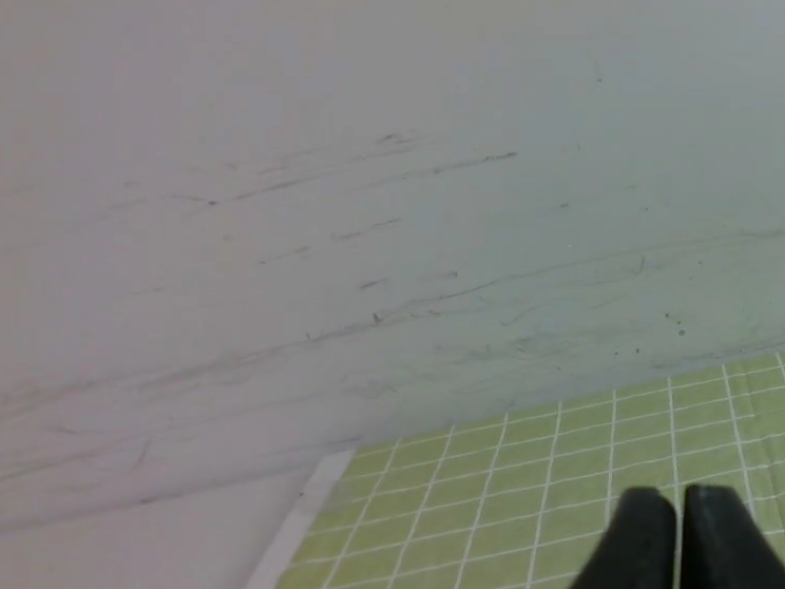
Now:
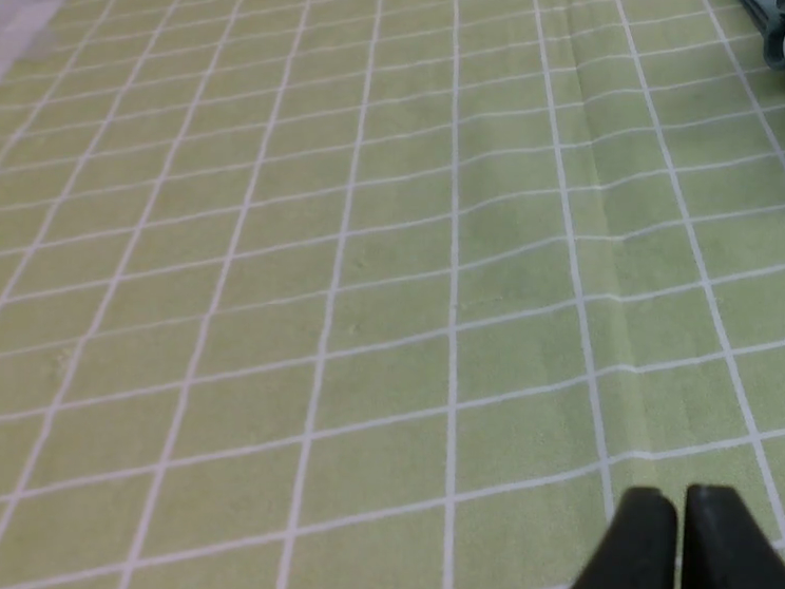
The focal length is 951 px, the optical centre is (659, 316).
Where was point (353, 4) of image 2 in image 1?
[589, 459]
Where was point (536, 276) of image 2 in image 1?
out of view
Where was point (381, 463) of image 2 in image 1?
out of view
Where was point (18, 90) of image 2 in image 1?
[321, 542]
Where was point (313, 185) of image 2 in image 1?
out of view
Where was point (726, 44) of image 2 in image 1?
out of view
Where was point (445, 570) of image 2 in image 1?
out of view
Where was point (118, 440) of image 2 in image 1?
out of view
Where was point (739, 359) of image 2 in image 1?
out of view
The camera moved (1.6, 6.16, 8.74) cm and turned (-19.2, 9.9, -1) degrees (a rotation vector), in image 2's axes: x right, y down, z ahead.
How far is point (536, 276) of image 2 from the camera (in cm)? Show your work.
Match in image 1: out of view, so can't triangulate
Depth: about 35.9 cm
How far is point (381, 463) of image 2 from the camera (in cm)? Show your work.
Match in image 1: out of view, so can't triangulate
Depth: about 29.7 cm
